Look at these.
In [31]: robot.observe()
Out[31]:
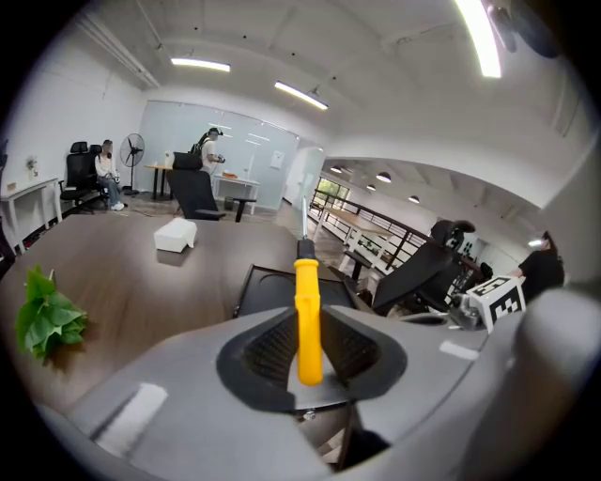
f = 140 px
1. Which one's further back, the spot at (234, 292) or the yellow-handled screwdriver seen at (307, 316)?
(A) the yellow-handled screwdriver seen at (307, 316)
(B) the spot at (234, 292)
(B)
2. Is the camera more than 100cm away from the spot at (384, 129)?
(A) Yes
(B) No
(A)
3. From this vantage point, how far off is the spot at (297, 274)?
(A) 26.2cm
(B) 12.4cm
(B)
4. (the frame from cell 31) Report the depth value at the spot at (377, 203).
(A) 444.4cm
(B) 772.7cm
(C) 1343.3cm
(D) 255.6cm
(A)
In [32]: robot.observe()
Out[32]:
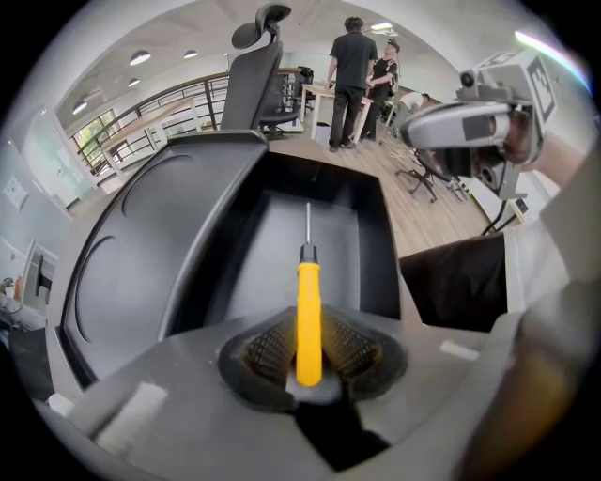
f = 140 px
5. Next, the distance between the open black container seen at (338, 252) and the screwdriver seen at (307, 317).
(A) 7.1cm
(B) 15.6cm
(A)
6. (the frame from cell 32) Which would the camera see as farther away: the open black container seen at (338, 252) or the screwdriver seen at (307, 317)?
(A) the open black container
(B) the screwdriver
(A)
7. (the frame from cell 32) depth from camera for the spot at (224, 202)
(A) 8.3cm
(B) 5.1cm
(A)
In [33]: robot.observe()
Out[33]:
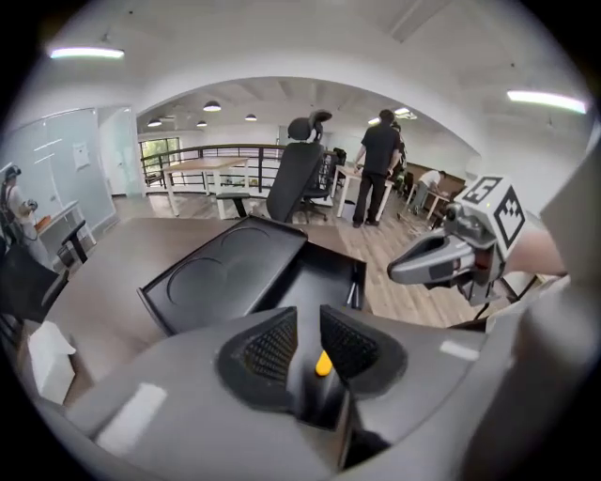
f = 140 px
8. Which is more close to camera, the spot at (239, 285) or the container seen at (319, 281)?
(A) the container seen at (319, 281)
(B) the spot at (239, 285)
(B)
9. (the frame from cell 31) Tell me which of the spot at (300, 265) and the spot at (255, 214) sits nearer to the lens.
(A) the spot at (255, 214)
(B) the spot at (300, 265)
(B)
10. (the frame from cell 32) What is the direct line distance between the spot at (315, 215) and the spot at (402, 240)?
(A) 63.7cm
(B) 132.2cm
(B)
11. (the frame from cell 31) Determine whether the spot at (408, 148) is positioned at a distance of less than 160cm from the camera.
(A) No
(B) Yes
(A)
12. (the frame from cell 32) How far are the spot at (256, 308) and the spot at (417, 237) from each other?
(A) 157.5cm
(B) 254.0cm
(A)
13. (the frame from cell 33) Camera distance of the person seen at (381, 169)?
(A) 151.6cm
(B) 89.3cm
(A)
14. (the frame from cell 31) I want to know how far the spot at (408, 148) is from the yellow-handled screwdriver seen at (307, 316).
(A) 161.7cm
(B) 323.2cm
(B)
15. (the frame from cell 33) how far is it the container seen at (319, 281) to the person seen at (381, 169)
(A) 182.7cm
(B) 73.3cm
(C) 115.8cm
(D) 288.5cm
(A)
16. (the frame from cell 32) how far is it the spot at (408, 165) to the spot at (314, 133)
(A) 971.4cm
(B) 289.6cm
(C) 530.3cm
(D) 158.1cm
(D)
